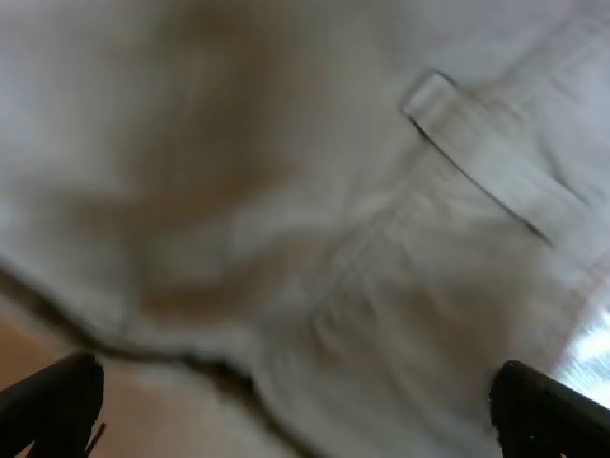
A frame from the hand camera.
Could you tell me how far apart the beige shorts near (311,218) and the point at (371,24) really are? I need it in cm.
Approximately 6.7 cm.
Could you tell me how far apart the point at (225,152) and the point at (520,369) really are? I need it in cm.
Approximately 11.1 cm.
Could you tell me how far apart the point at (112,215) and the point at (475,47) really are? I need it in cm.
Approximately 14.3 cm.
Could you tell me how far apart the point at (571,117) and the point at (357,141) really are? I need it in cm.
Approximately 6.8 cm.
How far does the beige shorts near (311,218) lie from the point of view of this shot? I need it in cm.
Approximately 15.0 cm.
